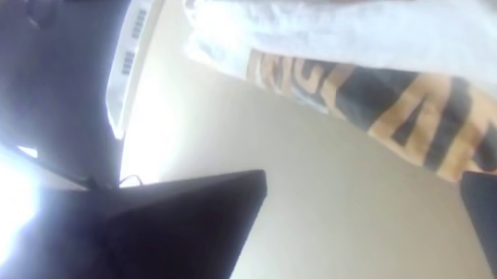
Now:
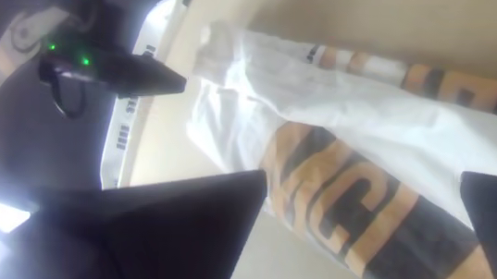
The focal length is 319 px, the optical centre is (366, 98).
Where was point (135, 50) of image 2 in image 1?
out of view
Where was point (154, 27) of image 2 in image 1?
out of view
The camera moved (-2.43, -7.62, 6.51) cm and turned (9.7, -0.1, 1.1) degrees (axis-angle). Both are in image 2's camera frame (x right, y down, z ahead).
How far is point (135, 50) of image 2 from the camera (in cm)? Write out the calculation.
Match in image 1: out of view, so can't triangulate
Estimated depth: about 82.3 cm
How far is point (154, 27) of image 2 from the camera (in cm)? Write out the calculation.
Match in image 1: out of view, so can't triangulate
Estimated depth: about 84.9 cm
